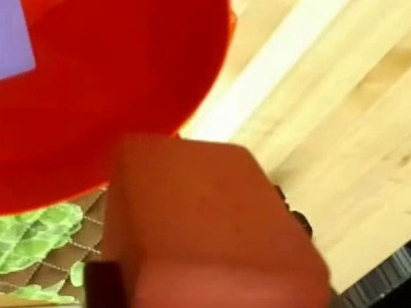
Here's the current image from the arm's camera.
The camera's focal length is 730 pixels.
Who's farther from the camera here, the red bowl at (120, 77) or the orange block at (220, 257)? the red bowl
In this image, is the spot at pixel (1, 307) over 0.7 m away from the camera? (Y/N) N
